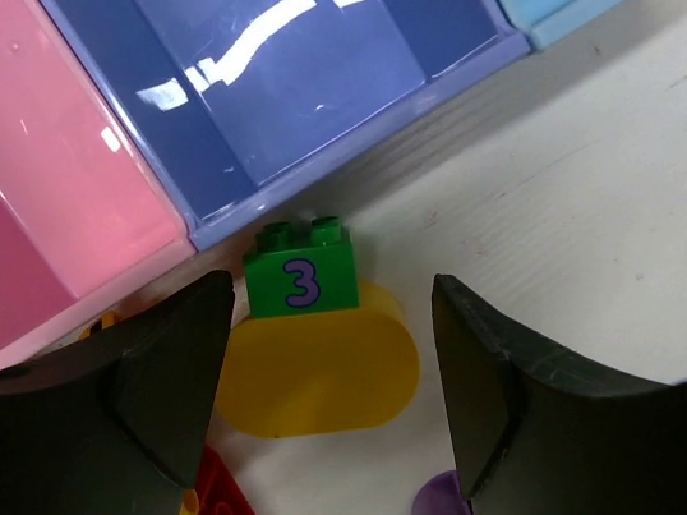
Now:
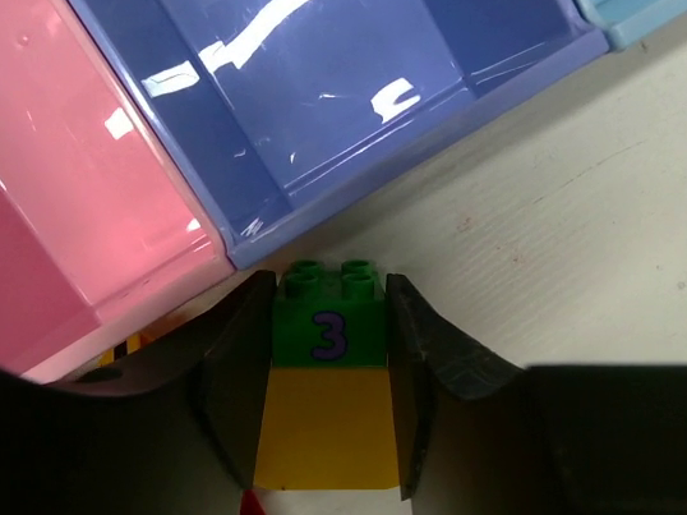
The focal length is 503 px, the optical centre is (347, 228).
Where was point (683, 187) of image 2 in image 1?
[638, 183]
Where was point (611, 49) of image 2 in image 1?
[532, 49]
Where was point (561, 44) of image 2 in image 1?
[491, 44]
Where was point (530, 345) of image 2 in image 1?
hidden
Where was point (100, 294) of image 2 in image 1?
[85, 287]
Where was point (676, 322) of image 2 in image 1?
[634, 312]
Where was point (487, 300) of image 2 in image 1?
hidden
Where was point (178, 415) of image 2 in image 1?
on the gripper
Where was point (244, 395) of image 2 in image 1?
on the gripper
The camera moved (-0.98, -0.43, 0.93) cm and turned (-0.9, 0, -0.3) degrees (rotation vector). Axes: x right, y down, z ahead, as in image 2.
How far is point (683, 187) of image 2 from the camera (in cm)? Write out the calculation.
Match in image 1: (638, 183)
Lens distortion: small
Corrected for the turn = (638, 183) rotated by (0.9, 0, 0.3) degrees = (639, 177)
Disparity in x = 639 - 683 = -44 px
Pixels from centre = 639 - 347 = 292 px
Depth = (focal length × move right - pixels from centre × move ahead) / disparity = (503 × (-0.98) - 292 × 0.93) / (-44) = (-492.94 - 271.56) / (-44) = -764.5 / (-44) = 17.4 cm
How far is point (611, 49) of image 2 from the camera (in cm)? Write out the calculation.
Match in image 1: (532, 49)
Lens distortion: small
Corrected for the turn = (532, 49) rotated by (0.9, 0, 0.3) degrees = (534, 41)
Disparity in x = 534 - 611 = -77 px
Pixels from centre = 534 - 347 = 187 px
Depth = (focal length × move right - pixels from centre × move ahead) / disparity = (503 × (-0.98) - 187 × 0.93) / (-77) = (-492.94 - 173.91) / (-77) = -666.85 / (-77) = 8.7 cm
